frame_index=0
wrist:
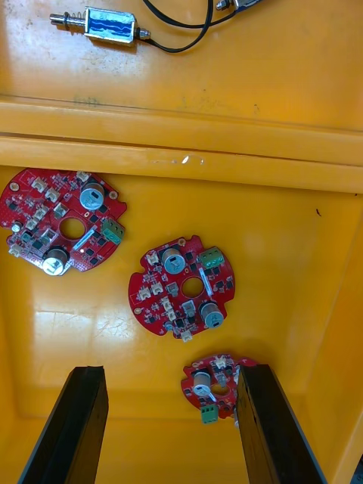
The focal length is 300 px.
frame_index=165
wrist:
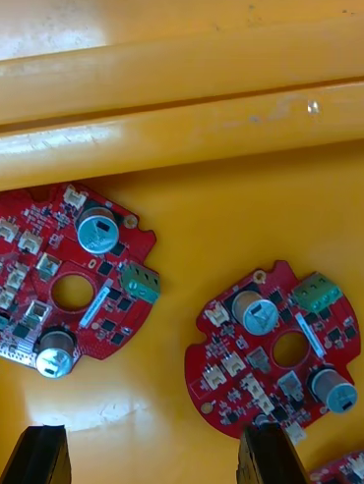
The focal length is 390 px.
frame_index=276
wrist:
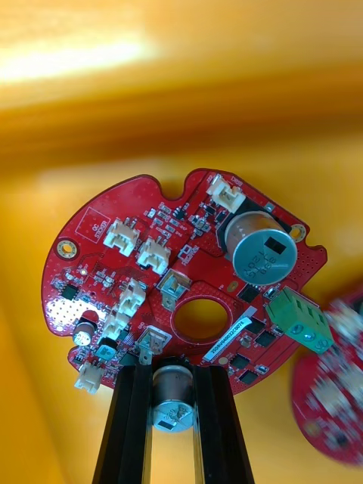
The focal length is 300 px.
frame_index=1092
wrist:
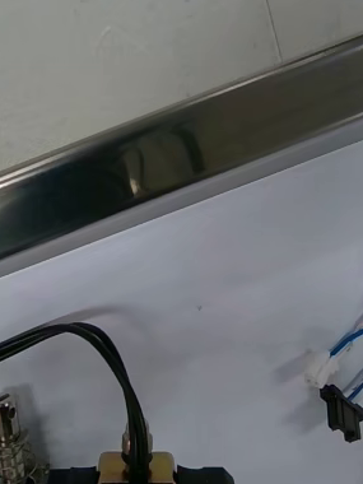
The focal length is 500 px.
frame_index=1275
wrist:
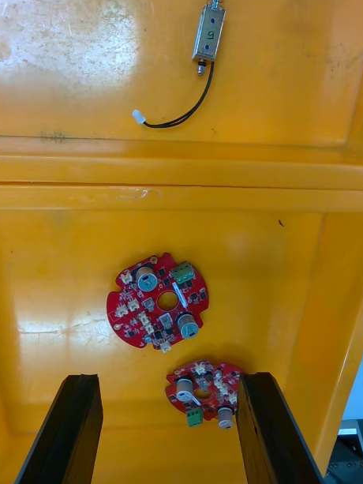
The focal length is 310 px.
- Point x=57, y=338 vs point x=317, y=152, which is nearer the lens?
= point x=317, y=152
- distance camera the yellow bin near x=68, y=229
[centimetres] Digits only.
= 25.0
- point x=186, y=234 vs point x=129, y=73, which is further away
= point x=186, y=234
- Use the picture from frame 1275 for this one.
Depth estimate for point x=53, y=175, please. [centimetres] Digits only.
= 17.2
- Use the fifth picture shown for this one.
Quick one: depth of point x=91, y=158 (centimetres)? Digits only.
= 17.1
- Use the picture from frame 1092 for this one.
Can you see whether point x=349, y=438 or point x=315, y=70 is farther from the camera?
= point x=349, y=438
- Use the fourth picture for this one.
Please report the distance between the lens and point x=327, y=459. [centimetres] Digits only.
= 14.1
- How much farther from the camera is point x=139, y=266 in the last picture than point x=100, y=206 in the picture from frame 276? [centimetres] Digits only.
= 17.4
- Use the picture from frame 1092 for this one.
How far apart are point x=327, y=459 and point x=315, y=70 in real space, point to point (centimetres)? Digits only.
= 10.9
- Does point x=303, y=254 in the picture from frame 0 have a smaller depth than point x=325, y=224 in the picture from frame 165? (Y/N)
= N
